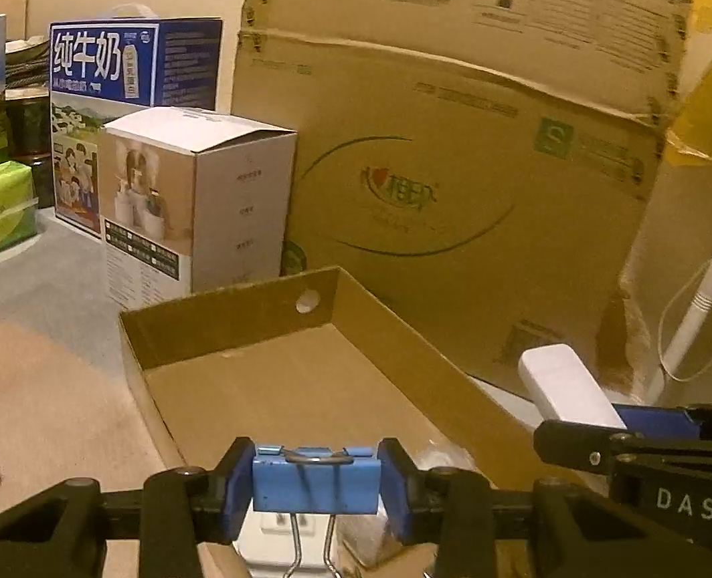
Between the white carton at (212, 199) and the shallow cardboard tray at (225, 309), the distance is 0.09 m.
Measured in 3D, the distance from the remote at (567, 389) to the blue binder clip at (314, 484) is 0.13 m.
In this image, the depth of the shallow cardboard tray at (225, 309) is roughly 0.41 m.
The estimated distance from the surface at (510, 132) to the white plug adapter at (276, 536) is 0.33 m.
